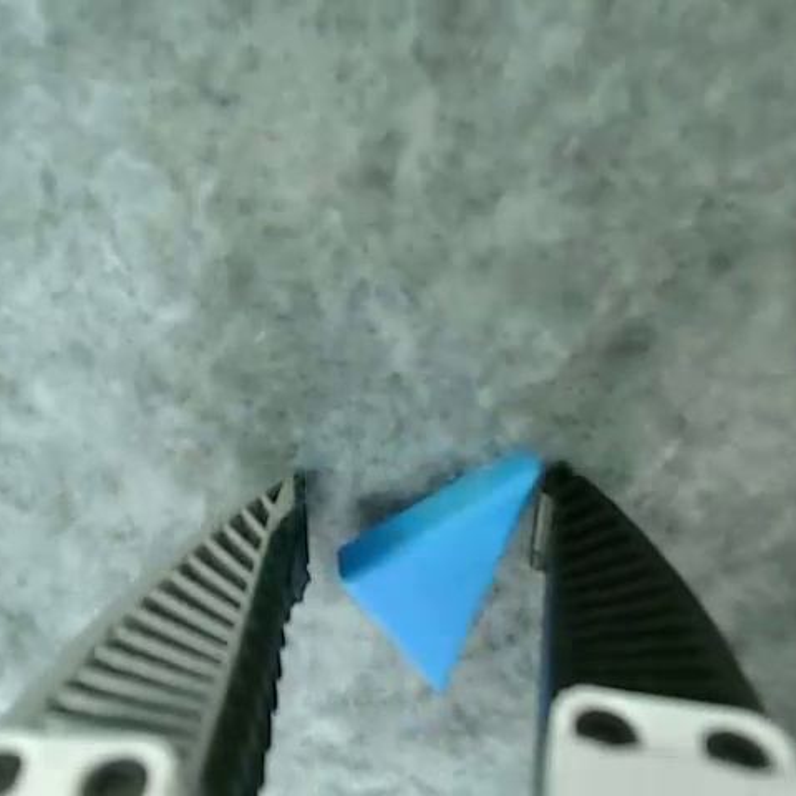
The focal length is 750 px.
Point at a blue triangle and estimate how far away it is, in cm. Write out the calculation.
Location: (436, 556)
Edges: (378, 523), (493, 575)
Span in pixels = sqrt((493 - 378)**2 + (575 - 523)**2) = 126 px
Real span ~ 2.0 cm
Depth = focal length * real span / span in pixels = 750 * 2.0 / 126 = 11.9 cm
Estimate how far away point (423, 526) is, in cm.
11.4
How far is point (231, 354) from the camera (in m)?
0.106
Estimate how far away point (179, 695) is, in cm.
8.0
